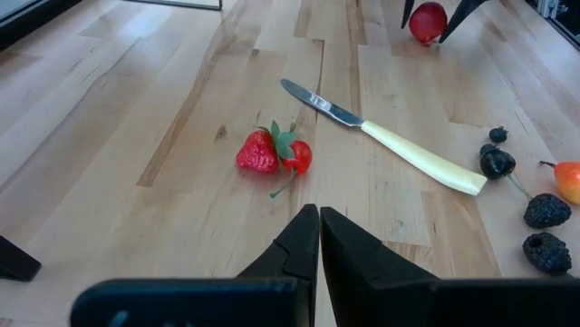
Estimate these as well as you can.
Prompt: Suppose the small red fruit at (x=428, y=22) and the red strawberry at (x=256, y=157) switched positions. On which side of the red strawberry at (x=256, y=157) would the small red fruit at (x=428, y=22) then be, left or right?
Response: left

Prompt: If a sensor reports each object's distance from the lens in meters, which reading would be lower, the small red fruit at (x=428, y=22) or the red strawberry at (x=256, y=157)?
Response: the red strawberry

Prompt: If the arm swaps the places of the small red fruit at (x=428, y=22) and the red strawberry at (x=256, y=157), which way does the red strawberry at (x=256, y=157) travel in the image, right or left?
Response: right

